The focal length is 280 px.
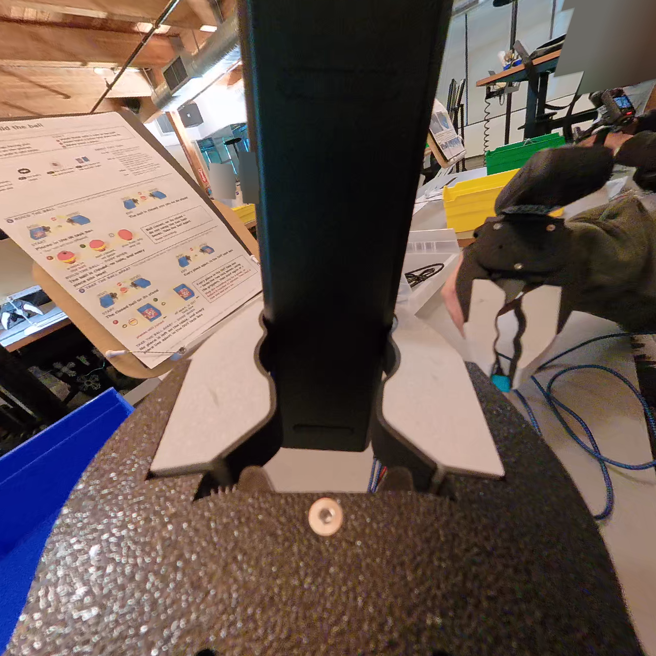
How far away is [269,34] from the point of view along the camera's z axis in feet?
0.207

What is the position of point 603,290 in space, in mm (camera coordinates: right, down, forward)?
(290, -39, 290)

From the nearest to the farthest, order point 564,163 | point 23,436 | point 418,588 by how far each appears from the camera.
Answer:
point 418,588 < point 564,163 < point 23,436

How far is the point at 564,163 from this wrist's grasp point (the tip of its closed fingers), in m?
0.171

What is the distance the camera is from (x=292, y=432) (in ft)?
0.432

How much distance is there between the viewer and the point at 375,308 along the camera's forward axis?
0.328ft

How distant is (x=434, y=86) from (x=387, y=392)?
7.9cm

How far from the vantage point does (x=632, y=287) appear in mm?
282

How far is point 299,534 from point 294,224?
0.257 ft

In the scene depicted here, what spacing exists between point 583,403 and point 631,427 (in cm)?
3.9

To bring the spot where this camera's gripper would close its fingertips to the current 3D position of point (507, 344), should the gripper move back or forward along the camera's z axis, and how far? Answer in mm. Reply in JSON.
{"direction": "forward", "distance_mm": 250}

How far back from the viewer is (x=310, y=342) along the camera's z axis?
108mm

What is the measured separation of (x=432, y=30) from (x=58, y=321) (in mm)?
1700

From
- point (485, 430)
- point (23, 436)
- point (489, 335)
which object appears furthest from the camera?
point (23, 436)

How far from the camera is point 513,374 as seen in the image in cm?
22.9

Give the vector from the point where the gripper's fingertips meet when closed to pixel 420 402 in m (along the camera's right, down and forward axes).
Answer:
(0.026, 0.031, -0.067)

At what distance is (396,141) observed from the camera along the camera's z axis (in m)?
0.073

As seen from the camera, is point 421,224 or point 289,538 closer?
point 289,538

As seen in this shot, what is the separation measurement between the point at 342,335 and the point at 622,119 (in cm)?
147.5

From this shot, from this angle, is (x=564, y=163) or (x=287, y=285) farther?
(x=564, y=163)

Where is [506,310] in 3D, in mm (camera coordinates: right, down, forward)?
(171, -17, 263)

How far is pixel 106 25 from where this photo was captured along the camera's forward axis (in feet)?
13.043

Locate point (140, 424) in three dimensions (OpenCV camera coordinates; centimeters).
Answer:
(-4.7, 2.4, 6.9)

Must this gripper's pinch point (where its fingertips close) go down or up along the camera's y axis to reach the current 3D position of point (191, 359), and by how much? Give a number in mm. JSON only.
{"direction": "down", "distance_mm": 21}

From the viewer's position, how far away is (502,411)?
7.3 centimetres

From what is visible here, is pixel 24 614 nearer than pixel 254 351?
Yes

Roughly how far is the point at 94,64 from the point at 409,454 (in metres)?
6.743
